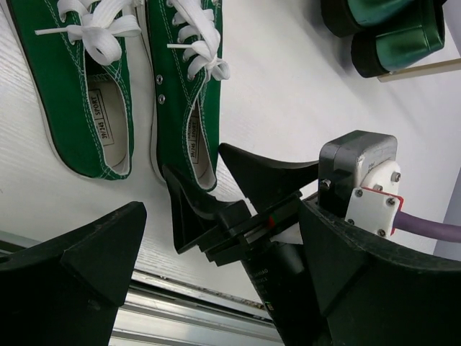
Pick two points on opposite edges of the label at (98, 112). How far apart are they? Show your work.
True size ≈ 5.0 cm
Edge pixels: (93, 89), (107, 145)
Size in pixels = √((107 − 93)² + (145 − 89)²) = 58 px
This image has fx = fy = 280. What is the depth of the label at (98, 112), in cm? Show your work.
Depth = focal length × true size / size in pixels = 280 × 5.0 / 58 = 24.1 cm
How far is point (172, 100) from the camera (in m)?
0.249
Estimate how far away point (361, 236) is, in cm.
9.4
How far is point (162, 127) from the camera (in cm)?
26.2
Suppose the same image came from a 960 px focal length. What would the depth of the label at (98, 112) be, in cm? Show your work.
Depth = focal length × true size / size in pixels = 960 × 5.0 / 58 = 82.8 cm
